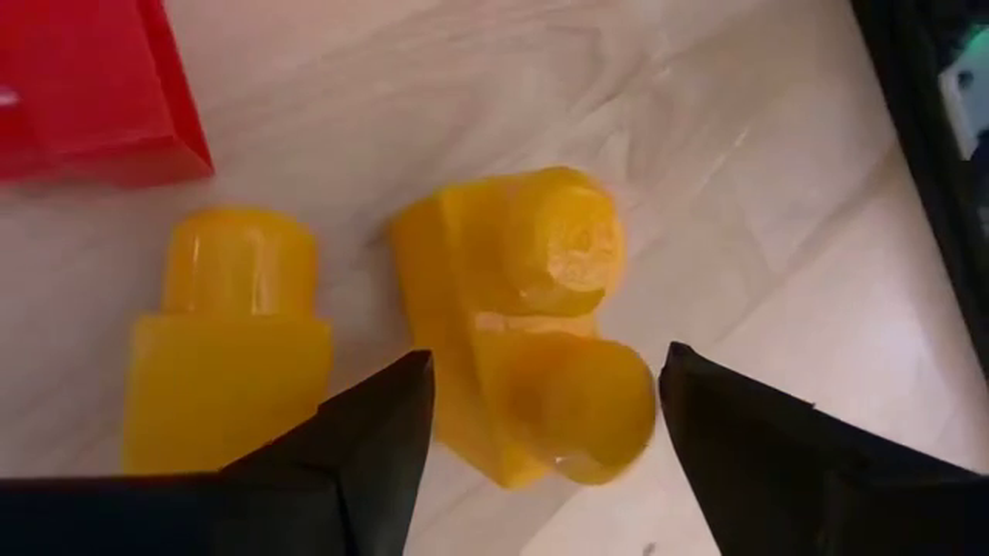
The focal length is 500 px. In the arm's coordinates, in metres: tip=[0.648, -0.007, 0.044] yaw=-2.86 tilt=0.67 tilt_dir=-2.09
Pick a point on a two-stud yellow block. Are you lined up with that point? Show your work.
Two-stud yellow block: pixel (526, 315)
Where the gripper would land if lowered straight down: (546, 365)
Error right in the picture ≈ -0.009 m
Error up in the picture ≈ 0.011 m
Picture right, in the arm's axes = (cos(yaw), sin(yaw)) = (cos(-2.86), sin(-2.86)) = (-0.961, -0.278)
Picture up, in the arm's axes = (-sin(yaw), cos(yaw)) = (0.278, -0.961)
Move = error right × picture right + error up × picture up = -0.009 × (-0.961, -0.278) + 0.011 × (0.278, -0.961) = (0.012, -0.008) m
New position = tip + move = (0.648, -0.007) + (0.012, -0.008) = (0.660, -0.015) m
Length of the move = √(0.012² + (-0.008)²) = 0.014 m
Lined up (within 0.02 m)? 0.014 < 0.02, so yes
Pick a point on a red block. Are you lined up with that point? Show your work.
Red block: pixel (85, 77)
Where the gripper would land if lowered straight down: (546, 365)
Error right in the picture ≈ -0.084 m
Error up in the picture ≈ 0.048 m
Picture right, in the arm's axes = (cos(yaw), sin(yaw)) = (cos(-2.86), sin(-2.86)) = (-0.961, -0.278)
Picture up, in the arm's axes = (-sin(yaw), cos(yaw)) = (0.278, -0.961)
Move = error right × picture right + error up × picture up = -0.084 × (-0.961, -0.278) + 0.048 × (0.278, -0.961) = (0.094, -0.023) m
New position = tip + move = (0.648, -0.007) + (0.094, -0.023) = (0.742, -0.030) m
Length of the move = √(0.094² + (-0.023)²) = 0.097 m
Lined up (within 0.02 m)? 0.097 ≥ 0.02, so no
